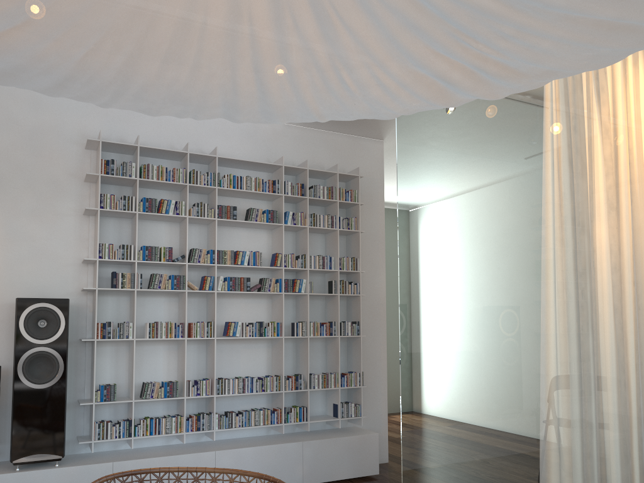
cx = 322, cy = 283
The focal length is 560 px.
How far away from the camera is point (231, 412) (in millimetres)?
3926

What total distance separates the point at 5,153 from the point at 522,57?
3.76 m

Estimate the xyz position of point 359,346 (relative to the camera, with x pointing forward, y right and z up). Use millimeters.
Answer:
(4431, 298, -501)

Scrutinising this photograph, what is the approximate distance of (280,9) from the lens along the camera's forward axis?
0.54 meters

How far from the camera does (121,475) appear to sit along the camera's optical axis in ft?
5.56

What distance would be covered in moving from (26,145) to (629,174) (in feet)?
11.8

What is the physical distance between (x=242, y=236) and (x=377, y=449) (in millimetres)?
1928

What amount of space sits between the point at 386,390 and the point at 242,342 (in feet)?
4.46

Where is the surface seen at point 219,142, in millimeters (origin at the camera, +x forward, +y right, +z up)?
(4238, -779, 1074)

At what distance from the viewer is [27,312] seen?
129 inches

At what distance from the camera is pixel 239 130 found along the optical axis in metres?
4.32

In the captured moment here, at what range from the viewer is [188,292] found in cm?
388

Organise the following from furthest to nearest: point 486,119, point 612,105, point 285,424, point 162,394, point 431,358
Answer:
point 285,424, point 162,394, point 431,358, point 486,119, point 612,105

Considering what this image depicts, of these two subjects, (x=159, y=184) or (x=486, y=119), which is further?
(x=159, y=184)

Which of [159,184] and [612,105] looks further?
[159,184]

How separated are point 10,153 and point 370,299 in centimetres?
285

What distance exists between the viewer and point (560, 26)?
57cm

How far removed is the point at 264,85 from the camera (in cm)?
69

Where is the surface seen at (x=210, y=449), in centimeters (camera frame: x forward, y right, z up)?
(374, -75, -112)

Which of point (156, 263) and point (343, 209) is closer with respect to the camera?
point (156, 263)

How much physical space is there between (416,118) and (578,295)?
1.00 m

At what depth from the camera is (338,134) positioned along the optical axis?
472 cm

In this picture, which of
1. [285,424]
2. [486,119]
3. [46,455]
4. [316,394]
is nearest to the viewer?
[486,119]
